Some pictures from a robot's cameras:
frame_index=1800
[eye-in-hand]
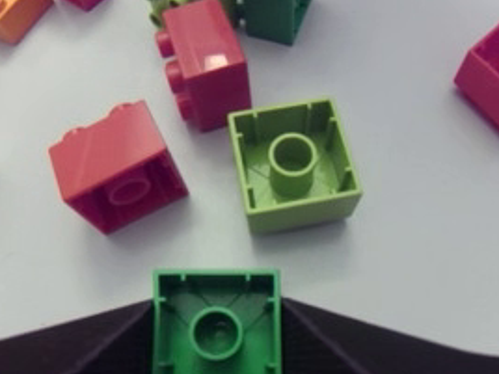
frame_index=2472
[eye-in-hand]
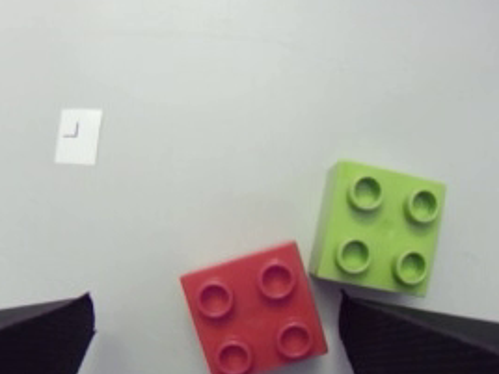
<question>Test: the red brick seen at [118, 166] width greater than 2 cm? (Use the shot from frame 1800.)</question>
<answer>yes</answer>
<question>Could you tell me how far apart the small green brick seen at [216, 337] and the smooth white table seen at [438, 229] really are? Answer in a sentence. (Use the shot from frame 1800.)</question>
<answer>Going straight from the small green brick seen at [216, 337] to the smooth white table seen at [438, 229] covers 7.8 cm.</answer>
